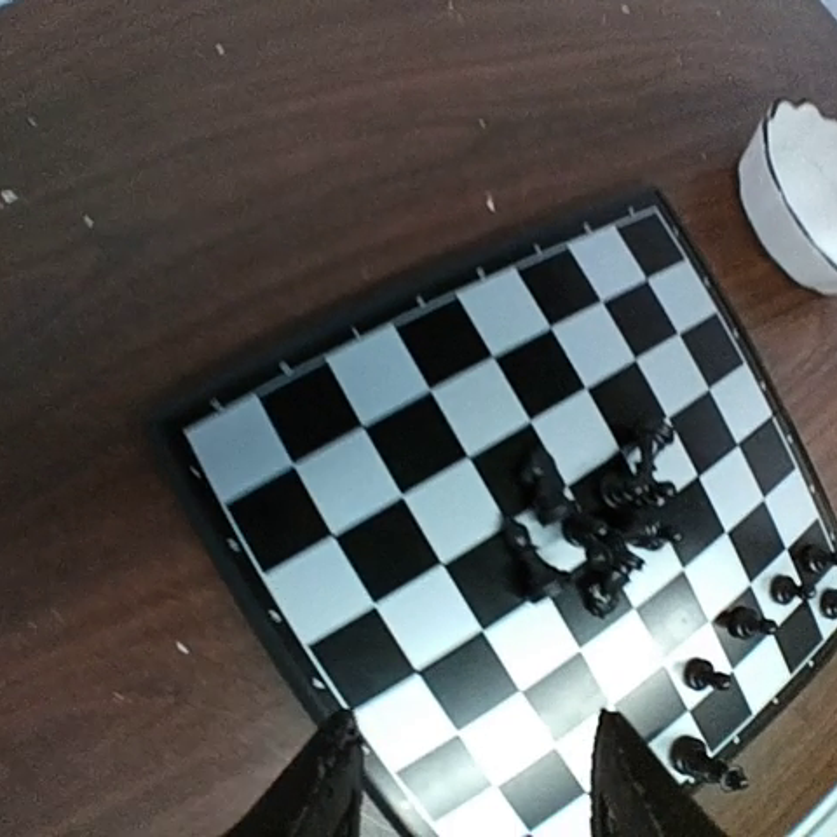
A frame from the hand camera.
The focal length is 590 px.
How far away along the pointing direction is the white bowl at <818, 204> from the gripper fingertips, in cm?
32 cm
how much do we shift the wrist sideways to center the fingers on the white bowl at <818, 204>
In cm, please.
right: 24 cm
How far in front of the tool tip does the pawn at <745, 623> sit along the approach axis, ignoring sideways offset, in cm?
13 cm
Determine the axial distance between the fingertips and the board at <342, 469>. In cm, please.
14 cm
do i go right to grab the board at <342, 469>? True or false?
false
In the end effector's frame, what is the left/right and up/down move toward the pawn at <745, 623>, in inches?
right: 5 in; down: 4 in
